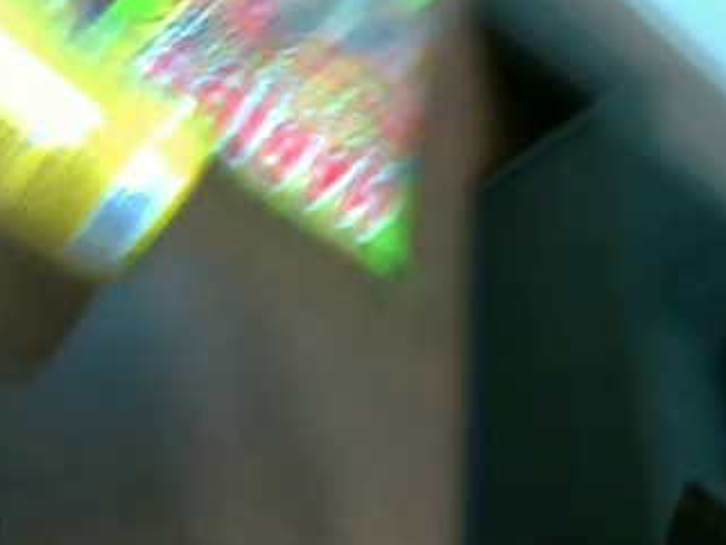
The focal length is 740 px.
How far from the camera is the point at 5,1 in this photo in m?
0.17

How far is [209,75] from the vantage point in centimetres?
27.8

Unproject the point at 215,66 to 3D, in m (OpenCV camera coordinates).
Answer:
(-0.058, -0.080, 0.283)

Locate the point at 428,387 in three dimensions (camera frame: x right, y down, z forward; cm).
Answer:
(2.5, 4.5, 29.1)

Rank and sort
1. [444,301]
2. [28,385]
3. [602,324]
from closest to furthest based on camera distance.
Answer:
[28,385] → [602,324] → [444,301]

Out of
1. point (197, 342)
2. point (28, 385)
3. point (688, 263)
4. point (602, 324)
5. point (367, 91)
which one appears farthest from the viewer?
point (688, 263)

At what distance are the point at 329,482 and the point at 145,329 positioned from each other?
79 millimetres

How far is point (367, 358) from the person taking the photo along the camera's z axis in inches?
10.90

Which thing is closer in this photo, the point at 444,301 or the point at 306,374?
the point at 306,374

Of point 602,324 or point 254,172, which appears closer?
point 602,324

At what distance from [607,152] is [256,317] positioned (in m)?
0.15

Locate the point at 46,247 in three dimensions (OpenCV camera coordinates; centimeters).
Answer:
(-8.3, -0.7, 18.8)

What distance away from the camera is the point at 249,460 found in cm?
22.7

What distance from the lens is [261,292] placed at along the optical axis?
25.7cm

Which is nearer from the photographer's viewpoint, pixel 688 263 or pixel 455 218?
pixel 455 218

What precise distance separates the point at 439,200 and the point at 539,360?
0.10m

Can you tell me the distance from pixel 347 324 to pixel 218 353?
58 mm

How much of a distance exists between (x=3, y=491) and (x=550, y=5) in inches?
19.25

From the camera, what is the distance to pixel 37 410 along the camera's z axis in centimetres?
19.2

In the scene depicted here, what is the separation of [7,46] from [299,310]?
0.435ft

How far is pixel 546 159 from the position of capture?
317 mm

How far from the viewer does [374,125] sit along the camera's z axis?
0.34m

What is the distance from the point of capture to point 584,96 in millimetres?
333
